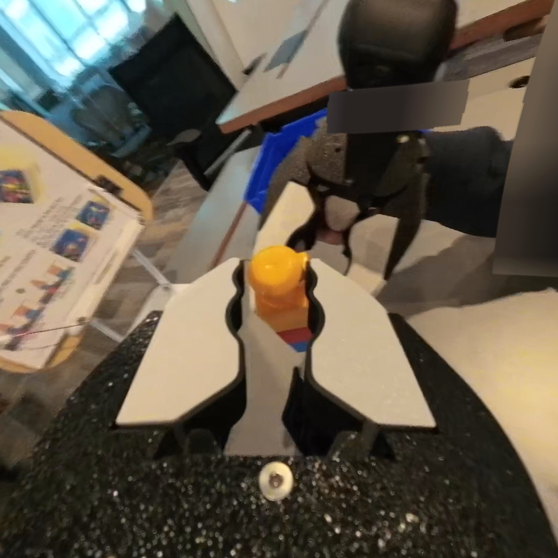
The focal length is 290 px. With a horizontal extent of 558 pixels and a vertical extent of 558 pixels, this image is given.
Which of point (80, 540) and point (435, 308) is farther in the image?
point (435, 308)

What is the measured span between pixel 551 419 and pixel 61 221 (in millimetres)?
605

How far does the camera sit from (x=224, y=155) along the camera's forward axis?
1.50 meters

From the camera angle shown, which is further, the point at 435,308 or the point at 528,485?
the point at 435,308

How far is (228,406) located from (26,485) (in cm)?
3.9

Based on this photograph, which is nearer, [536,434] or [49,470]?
[49,470]

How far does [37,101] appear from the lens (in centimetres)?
443.3

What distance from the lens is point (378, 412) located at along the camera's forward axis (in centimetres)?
6.5

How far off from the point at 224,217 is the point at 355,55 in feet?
1.99

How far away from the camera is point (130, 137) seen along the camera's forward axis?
3222 mm

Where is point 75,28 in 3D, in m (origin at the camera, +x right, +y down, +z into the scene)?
(-2.967, -3.636, 4.119)

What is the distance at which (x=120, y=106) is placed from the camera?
3121 millimetres

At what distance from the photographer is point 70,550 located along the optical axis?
0.133 feet

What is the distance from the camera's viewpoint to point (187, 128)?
137.7 centimetres

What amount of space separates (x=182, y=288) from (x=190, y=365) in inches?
21.98

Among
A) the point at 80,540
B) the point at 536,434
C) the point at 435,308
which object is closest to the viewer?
the point at 80,540

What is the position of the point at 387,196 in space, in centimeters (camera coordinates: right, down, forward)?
(6.9, -5.2, 18.5)

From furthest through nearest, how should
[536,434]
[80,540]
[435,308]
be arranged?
[435,308] > [536,434] > [80,540]

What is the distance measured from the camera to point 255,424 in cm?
36.2

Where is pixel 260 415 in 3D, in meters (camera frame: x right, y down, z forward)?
(-0.024, 0.175, 0.365)

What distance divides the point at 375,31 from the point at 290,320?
0.13m

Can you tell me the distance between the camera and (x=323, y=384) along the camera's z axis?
7.1cm

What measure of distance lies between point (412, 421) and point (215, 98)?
5.568ft
